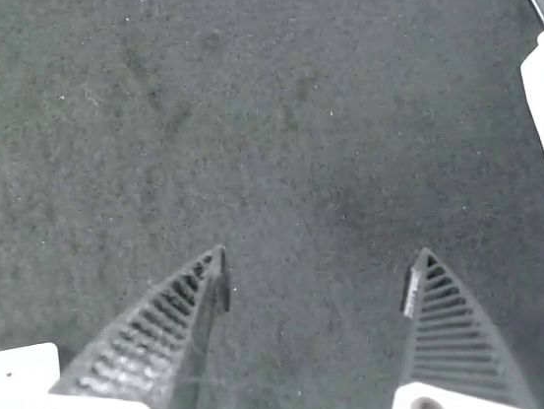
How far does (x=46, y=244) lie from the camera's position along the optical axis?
196mm

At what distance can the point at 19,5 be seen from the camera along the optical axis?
219 millimetres

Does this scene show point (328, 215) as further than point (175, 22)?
No

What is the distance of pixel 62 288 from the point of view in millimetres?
191

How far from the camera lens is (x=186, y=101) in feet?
0.656

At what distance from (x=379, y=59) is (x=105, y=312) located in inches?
6.22

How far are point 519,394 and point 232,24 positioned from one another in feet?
0.590

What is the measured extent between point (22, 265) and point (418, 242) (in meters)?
0.169

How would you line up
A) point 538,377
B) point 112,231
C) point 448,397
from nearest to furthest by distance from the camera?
point 448,397, point 538,377, point 112,231

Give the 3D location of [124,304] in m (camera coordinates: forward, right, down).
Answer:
(0.186, -0.062, 0.041)

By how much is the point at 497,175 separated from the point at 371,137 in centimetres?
5.1

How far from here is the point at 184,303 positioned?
10.5 centimetres

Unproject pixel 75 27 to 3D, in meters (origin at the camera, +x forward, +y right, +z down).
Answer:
(0.213, -0.094, -0.084)

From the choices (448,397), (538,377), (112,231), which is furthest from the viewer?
(112,231)

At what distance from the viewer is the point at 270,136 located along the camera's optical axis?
7.58 inches

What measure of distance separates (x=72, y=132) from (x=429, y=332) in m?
0.175

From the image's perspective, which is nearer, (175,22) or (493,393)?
(493,393)

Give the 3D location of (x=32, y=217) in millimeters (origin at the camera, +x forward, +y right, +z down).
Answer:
(199, -107, 6)

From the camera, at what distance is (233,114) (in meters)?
0.196

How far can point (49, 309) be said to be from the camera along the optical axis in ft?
0.624

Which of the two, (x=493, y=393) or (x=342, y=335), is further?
(x=342, y=335)

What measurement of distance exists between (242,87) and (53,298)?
0.122 metres

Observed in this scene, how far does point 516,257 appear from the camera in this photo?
172 mm
